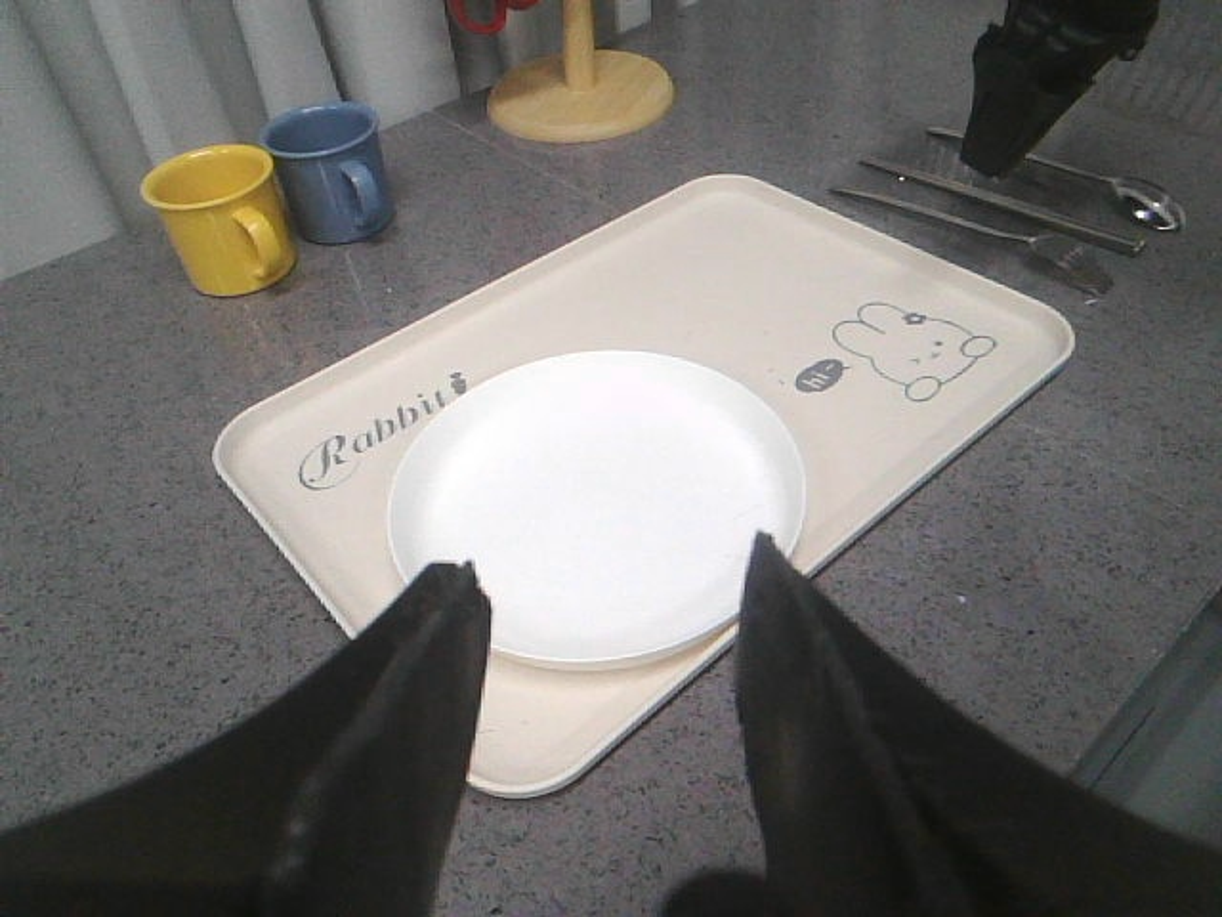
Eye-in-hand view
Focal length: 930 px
Prompt: narrower than 3 centimeters, the yellow mug located at (214, 195)?
(A) No
(B) Yes
Response: A

Prompt: Is the round white plate nearer to the camera than the spoon located at (1152, 205), or the other way round?
(A) the spoon
(B) the round white plate
Response: B

Prompt: Actual length of the yellow mug located at (214, 195), please.
(A) 4.9 centimeters
(B) 17.2 centimeters
(C) 9.2 centimeters
(D) 32.3 centimeters
Response: C

